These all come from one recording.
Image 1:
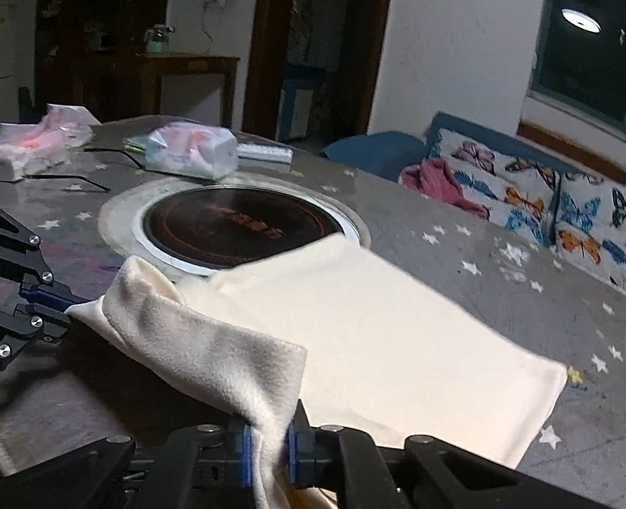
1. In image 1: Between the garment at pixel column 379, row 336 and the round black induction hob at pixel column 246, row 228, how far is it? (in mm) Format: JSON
{"value_mm": 223}
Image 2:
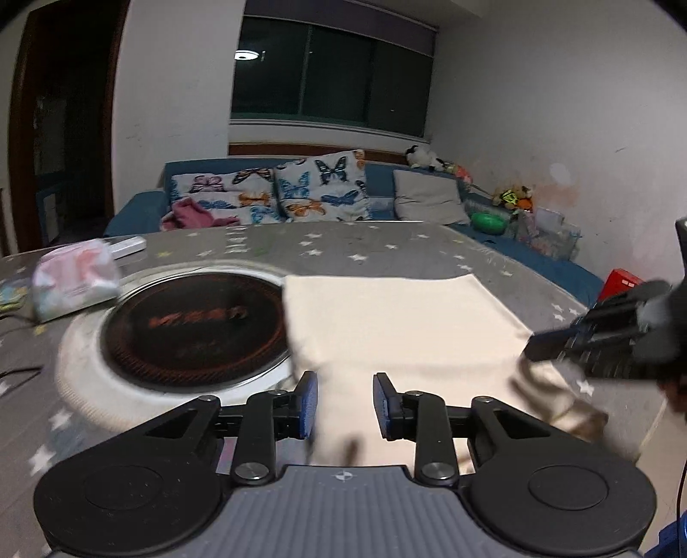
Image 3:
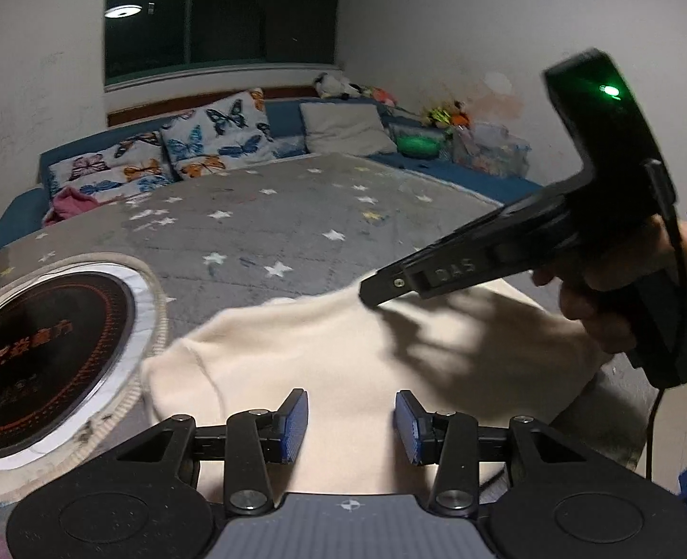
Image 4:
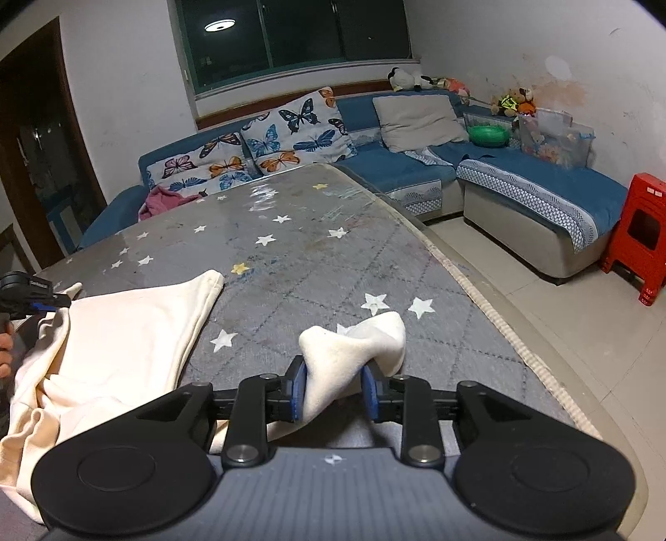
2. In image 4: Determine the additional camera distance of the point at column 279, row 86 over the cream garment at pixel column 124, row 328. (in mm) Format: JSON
{"value_mm": 1770}
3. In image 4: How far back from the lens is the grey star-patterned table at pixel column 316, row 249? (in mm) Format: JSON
{"value_mm": 332}
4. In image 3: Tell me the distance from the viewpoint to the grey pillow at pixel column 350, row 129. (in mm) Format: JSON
{"value_mm": 2172}
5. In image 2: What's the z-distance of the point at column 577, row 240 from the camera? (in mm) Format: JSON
{"value_mm": 1783}
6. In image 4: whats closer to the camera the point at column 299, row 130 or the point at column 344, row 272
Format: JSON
{"value": "point at column 344, row 272"}
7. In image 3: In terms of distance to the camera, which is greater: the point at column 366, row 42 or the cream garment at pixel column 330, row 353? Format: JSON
{"value": "point at column 366, row 42"}
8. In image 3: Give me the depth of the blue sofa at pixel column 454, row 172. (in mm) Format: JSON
{"value_mm": 1856}
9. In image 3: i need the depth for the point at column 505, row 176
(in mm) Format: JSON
{"value_mm": 1874}
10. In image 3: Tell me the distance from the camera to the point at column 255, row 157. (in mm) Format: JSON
{"value_mm": 1851}
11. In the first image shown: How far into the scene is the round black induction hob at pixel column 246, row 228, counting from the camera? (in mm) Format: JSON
{"value_mm": 476}
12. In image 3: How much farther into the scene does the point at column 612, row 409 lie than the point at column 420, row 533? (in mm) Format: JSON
{"value_mm": 128}
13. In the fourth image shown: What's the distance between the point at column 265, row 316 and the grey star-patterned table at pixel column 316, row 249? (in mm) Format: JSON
{"value_mm": 106}
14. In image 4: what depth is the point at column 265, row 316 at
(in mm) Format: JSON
{"value_mm": 257}
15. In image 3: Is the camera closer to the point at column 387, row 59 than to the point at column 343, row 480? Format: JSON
{"value": false}
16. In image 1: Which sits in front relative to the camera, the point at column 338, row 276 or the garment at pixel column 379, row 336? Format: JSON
{"value": "garment at pixel column 379, row 336"}
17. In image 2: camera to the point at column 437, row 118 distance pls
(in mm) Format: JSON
{"value_mm": 2817}
